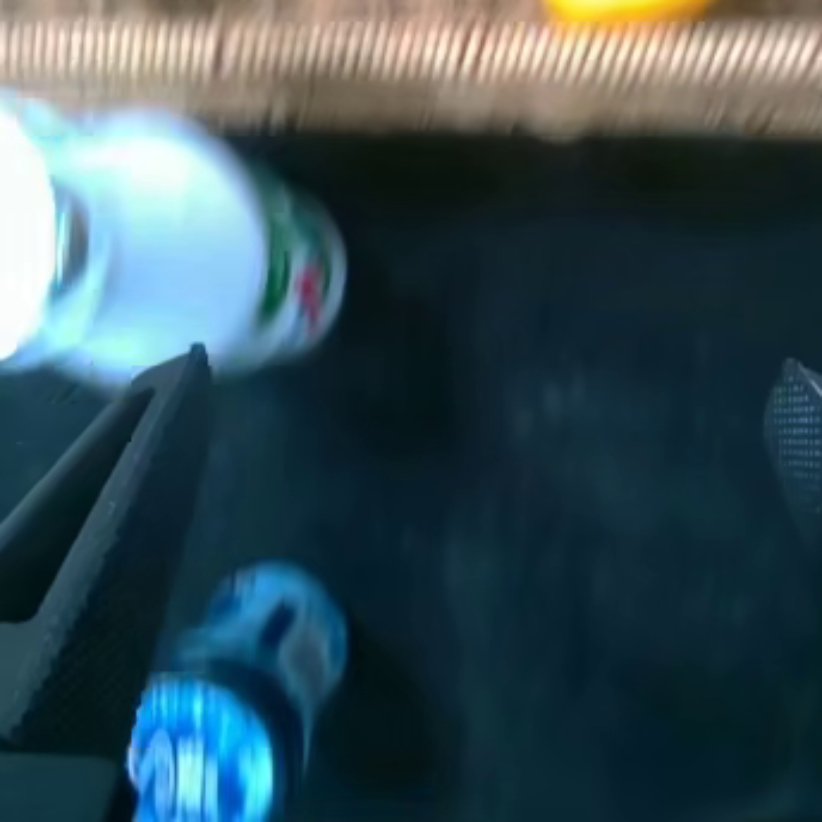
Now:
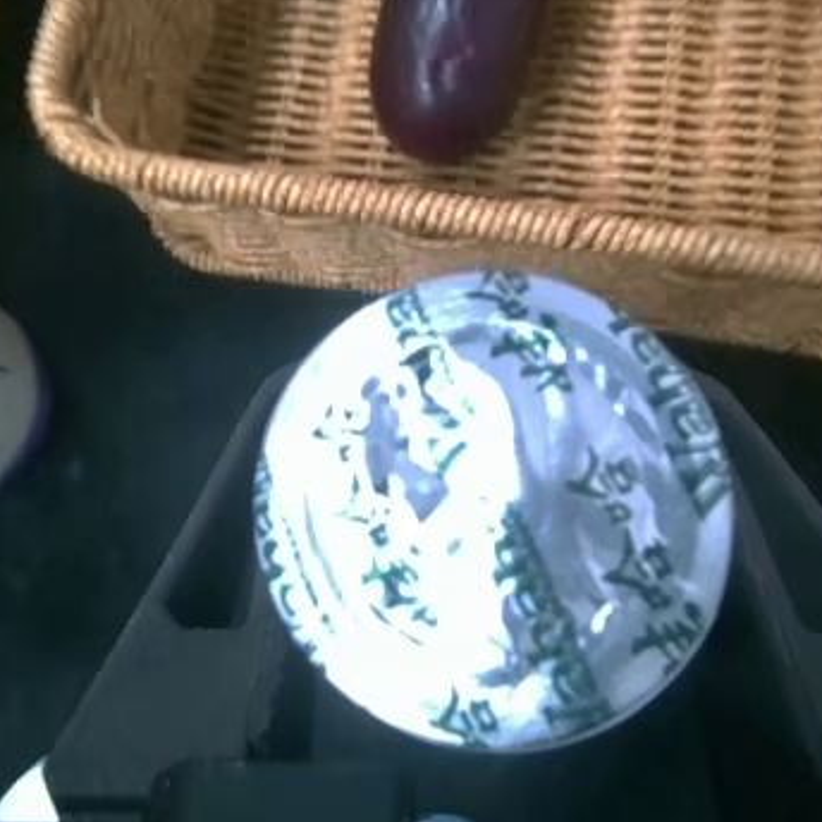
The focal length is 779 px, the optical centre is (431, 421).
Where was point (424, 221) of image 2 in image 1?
[80, 64]
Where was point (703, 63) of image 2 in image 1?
out of view
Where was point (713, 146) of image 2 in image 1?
out of view
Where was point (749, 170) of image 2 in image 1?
out of view
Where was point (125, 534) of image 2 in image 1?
out of view
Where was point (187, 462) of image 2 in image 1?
out of view
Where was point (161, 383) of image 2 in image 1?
out of view
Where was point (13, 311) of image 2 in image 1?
out of view
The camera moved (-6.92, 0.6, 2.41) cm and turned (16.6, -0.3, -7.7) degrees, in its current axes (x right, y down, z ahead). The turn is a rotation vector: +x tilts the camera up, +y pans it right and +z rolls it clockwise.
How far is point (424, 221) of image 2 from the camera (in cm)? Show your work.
Same point in image 1: (80, 64)
Lens distortion: small
Without the rotation = (80, 64) rotated by (-16.6, 0.3, 7.7) degrees = (148, 273)
Parallax in x = 148 − 424 = -276 px
Pixels from centre = 148 − 431 = -283 px
Depth = (focal length × move right − pixels from centre × move ahead) / parallax = (779 × (-6.92) − (-283) × 2.41) / (-276) = (-5390.68 − (-682.03)) / (-276) = -4708.65 / (-276) = 17.1 cm
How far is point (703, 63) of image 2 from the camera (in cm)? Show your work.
Same point in image 1: out of view, so can't triangulate
Estimated depth ≈ 23.5 cm
